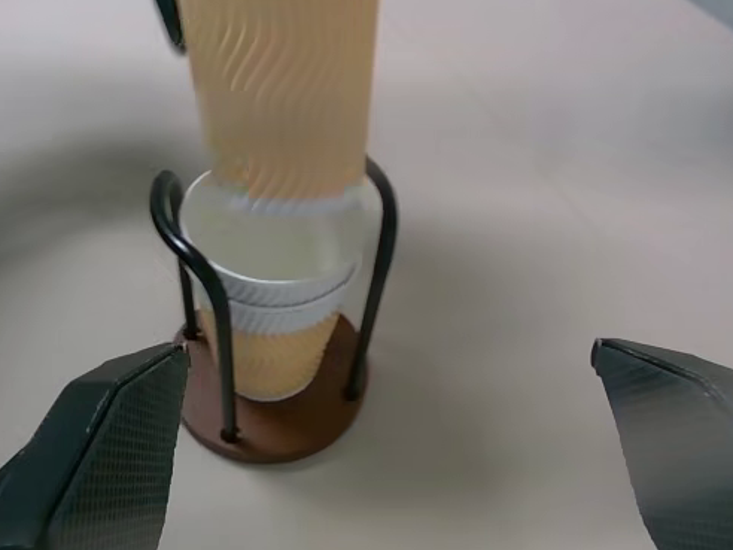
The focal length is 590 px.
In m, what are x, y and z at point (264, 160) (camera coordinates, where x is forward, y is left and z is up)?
(0.177, 0.031, 0.034)

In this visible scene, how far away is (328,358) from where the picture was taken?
305mm

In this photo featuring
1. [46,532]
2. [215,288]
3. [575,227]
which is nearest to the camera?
[46,532]

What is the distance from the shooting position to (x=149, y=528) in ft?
0.254

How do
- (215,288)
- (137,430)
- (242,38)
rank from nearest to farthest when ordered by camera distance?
(137,430) < (242,38) < (215,288)

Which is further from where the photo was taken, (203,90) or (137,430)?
(203,90)

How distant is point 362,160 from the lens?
19.5cm

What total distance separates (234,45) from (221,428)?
0.591 ft

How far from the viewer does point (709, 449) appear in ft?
0.242

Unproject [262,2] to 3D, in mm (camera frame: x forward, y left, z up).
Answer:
(144, 25, 66)

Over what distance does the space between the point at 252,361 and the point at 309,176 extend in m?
0.097

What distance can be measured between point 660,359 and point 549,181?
0.386m

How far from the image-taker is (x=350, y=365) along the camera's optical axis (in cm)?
28.4

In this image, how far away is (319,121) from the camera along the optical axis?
0.171 meters

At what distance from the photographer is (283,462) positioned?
271 millimetres

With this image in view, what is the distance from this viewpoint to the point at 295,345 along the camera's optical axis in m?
0.241

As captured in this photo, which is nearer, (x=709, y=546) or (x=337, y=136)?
(x=709, y=546)

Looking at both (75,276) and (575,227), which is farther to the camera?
(575,227)

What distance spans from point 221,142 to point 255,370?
0.112 m

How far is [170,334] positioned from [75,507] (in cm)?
25.9

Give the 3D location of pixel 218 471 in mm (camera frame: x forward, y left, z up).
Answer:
(263, 68, -91)

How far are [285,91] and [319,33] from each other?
0.018 metres

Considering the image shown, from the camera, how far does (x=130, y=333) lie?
0.303 m
